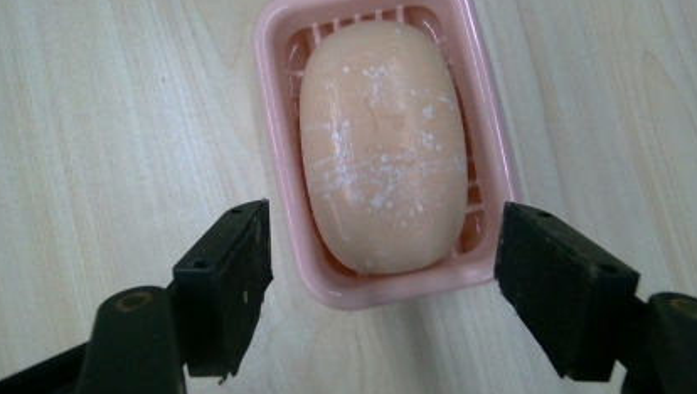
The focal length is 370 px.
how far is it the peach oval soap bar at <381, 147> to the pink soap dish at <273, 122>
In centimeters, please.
about 4.2 centimeters
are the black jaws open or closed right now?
the jaws are open, with a wide gap between them.
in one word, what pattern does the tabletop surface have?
woodgrain
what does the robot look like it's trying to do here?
it looks like it's lining up to grab the soap or the pink dish it sits in.
